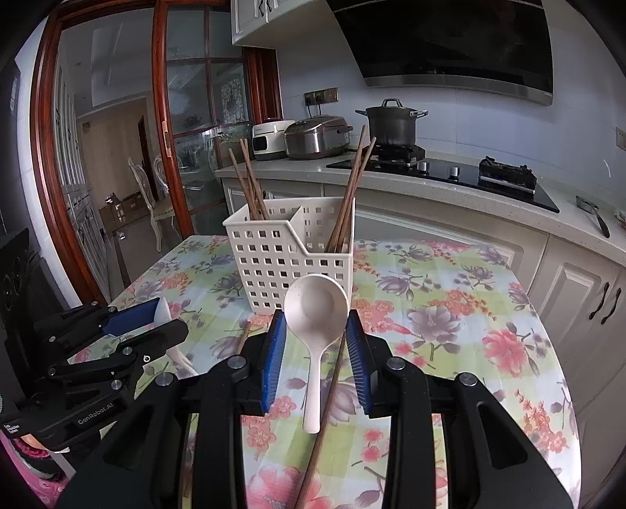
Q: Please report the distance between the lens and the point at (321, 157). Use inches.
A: 43.3 inches
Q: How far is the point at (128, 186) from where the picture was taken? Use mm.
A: 4216 millimeters
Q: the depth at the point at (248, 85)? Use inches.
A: 52.6 inches
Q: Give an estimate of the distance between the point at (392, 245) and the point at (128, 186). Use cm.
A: 608.7 centimeters
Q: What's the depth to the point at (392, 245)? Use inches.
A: 19.4 inches
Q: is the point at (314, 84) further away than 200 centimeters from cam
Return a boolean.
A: false
